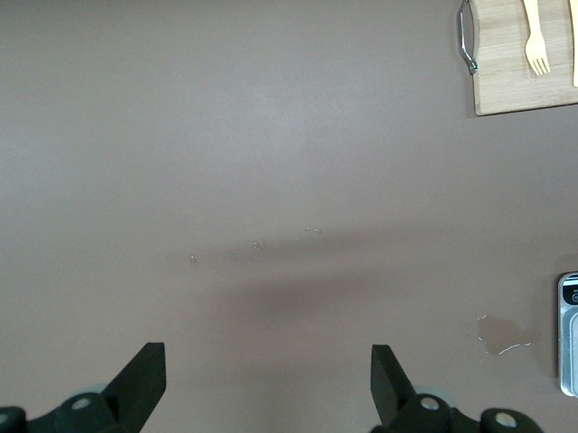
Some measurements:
How far from the camera would you say the spot at column 274, row 62 is?
50.9 centimeters

How far from the camera would you say the spot at column 419, row 69 is?
50.6 centimeters

How far from the camera would you say the spot at column 437, row 243 is?
54.2 centimeters

How far from the camera would you say the spot at column 422, row 183 is?
52.9 centimeters

